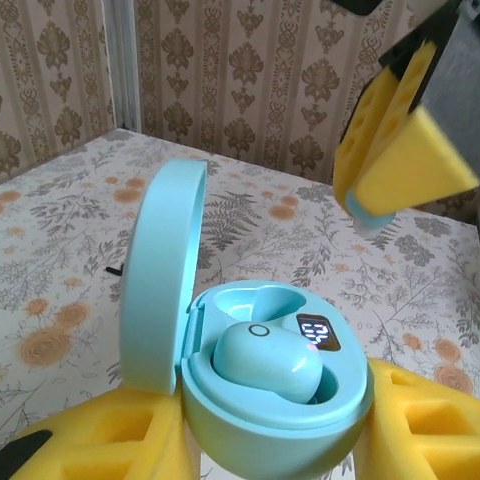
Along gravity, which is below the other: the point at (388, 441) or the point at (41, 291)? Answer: point at (41, 291)
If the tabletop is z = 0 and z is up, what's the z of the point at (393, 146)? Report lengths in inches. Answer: 10.8
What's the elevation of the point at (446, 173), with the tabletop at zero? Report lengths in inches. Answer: 10.6
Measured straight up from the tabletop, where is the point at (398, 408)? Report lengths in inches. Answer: 10.3
